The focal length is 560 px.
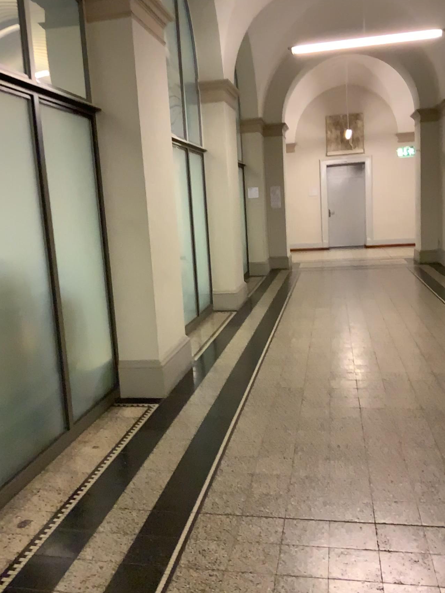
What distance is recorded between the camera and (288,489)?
9.15ft

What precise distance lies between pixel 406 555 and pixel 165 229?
2.98 m

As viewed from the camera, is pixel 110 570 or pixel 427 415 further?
pixel 427 415

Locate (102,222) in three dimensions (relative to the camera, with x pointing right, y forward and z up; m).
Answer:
(-0.91, 4.20, 0.56)

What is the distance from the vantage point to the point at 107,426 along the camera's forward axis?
12.3 ft

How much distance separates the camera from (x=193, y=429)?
3.61 meters

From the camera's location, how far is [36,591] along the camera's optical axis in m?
2.15

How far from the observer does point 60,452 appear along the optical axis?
3.36m

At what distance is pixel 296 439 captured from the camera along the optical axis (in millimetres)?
3354

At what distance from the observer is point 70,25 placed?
13.3 feet

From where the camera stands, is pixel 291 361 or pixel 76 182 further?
pixel 291 361

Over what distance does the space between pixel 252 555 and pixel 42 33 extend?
3.62 metres

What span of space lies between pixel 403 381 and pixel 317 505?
6.16 ft

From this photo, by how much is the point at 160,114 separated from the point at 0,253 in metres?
2.08

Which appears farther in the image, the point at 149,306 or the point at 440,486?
the point at 149,306

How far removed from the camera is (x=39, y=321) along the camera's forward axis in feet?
10.7

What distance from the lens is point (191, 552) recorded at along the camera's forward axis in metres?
2.34

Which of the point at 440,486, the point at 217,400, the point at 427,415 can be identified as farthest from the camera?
the point at 217,400

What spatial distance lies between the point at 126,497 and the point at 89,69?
2919mm

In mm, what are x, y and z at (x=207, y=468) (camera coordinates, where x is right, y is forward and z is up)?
(-83, 3061, -937)

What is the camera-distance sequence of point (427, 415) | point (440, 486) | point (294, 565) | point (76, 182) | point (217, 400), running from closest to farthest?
point (294, 565), point (440, 486), point (427, 415), point (76, 182), point (217, 400)

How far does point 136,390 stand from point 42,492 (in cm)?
144

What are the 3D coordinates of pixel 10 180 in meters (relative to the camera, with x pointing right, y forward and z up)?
(-1.15, 3.01, 0.63)
